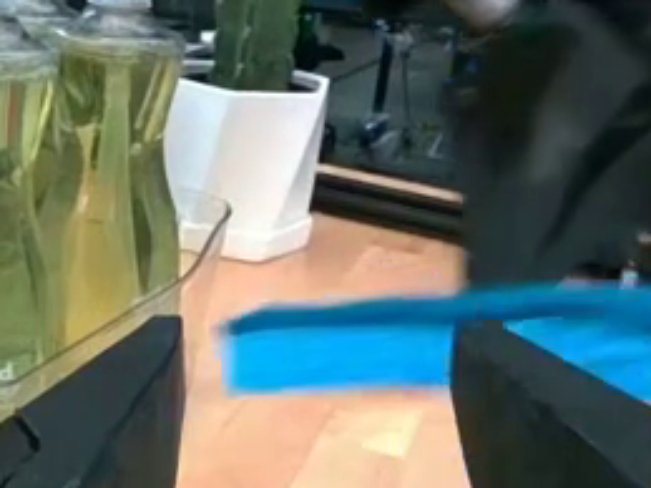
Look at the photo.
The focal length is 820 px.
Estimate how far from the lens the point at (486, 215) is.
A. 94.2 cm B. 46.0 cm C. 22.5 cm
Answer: C
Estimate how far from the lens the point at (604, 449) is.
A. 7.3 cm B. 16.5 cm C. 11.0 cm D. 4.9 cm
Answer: A
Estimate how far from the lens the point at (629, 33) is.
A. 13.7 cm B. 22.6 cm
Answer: B
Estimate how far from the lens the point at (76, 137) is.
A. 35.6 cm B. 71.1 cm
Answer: A
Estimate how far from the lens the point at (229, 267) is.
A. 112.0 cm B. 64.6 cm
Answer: B
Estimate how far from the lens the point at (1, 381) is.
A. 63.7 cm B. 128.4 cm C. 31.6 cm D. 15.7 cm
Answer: C
